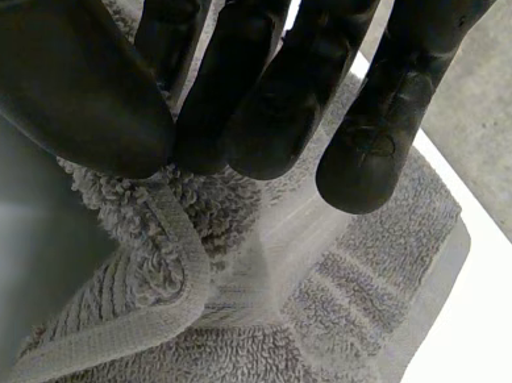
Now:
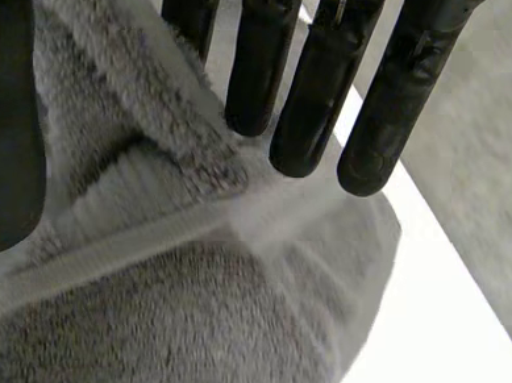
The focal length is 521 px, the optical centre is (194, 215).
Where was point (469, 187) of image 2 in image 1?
[500, 160]
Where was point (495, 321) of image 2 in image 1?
out of view
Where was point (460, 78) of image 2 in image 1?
[481, 58]
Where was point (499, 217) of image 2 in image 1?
out of view
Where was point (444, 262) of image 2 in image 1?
[484, 233]
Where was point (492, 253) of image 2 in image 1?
out of view
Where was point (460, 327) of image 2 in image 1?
[507, 291]
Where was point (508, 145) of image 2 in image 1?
out of view
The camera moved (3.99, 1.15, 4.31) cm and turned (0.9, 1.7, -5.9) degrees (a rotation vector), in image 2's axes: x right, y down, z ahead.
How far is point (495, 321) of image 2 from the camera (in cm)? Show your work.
In image 1: out of view, so can't triangulate
Depth ≈ 51.3 cm
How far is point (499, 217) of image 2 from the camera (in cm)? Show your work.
In image 1: out of view, so can't triangulate
Depth ≈ 53.7 cm
